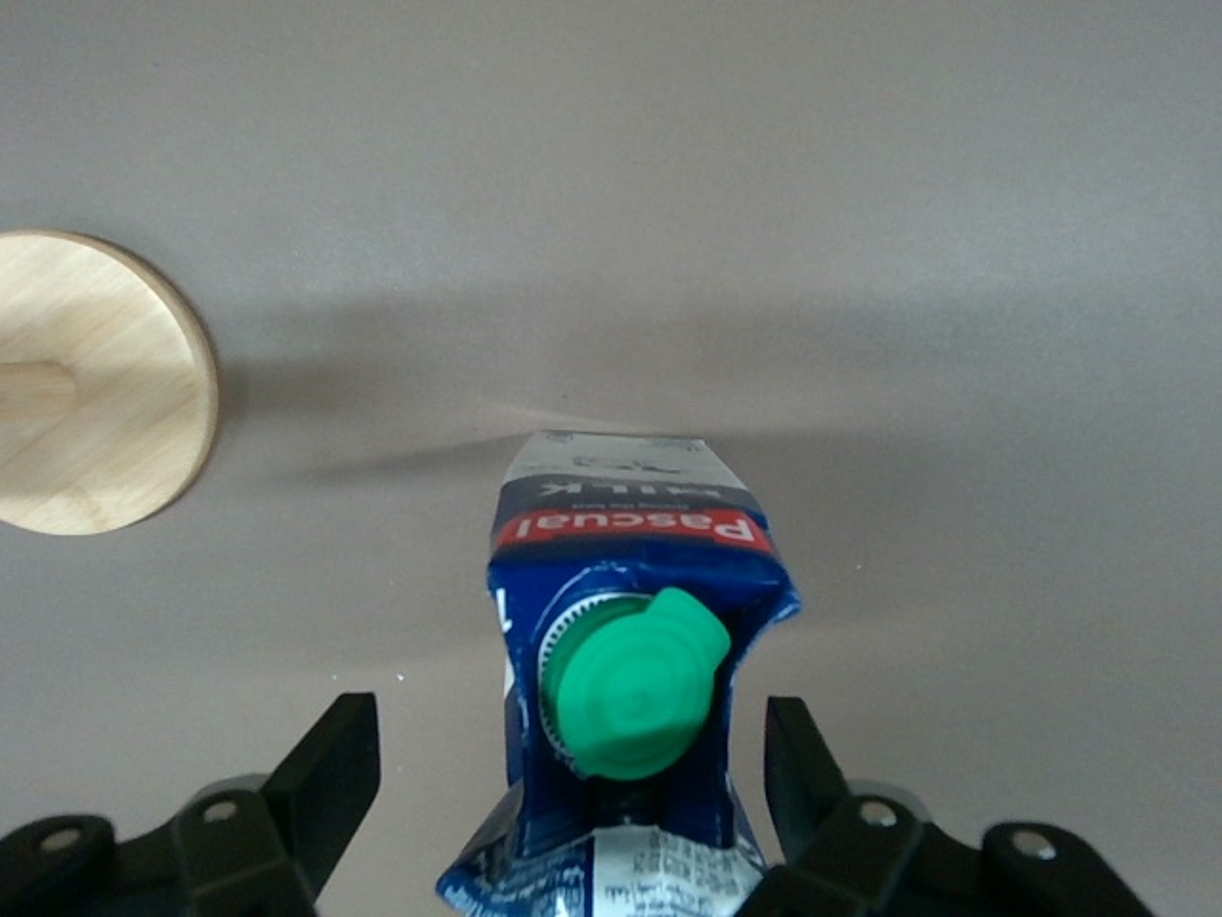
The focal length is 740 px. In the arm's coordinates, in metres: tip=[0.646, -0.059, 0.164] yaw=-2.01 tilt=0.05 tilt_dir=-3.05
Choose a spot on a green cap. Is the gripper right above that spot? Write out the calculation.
Green cap: at (631, 686)
Going straight down, the gripper lands at: (570, 746)
Offset right in the image ≈ 0.013 m
Offset up in the image ≈ 0.028 m
Image right, in the arm's axes = (cos(yaw), sin(yaw)) = (cos(-2.01), sin(-2.01)) = (-0.425, -0.905)
Image up, in the arm's axes = (-sin(yaw), cos(yaw)) = (0.905, -0.425)
Move = offset right × image right + offset up × image up = 0.013 × (-0.425, -0.905) + 0.028 × (0.905, -0.425) = (0.020, -0.024) m
New position = tip + move = (0.646, -0.059) + (0.020, -0.024) = (0.666, -0.083) m
Distance to move = √(0.020² + (-0.024)²) = 0.031 m
Lined up (within 0.02 m)? 0.031 ≥ 0.02, so no
